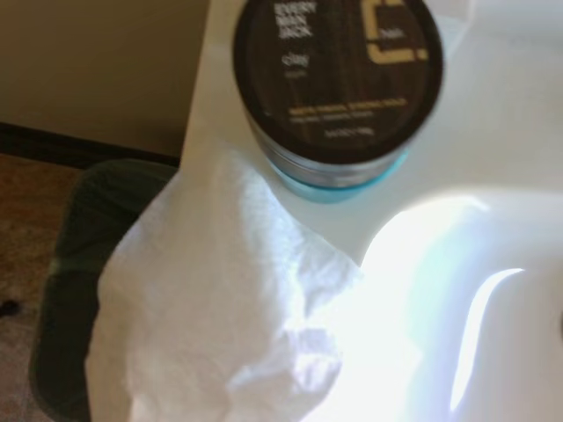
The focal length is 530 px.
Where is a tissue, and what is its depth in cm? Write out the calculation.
Position in the image: (221, 307)
Edge pixels: (104, 269), (338, 324)
Apparent size = √((338 - 104)² + (324 - 269)²) = 240 px
Actual size ≈ 12.8 cm
Depth = focal length × actual size / apparent size = 530 × 12.8 / 240 = 28.3 cm
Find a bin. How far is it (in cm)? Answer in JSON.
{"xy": [75, 256], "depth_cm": 77.8}
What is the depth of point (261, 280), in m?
0.263
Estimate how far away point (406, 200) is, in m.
0.299
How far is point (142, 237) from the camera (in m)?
0.287
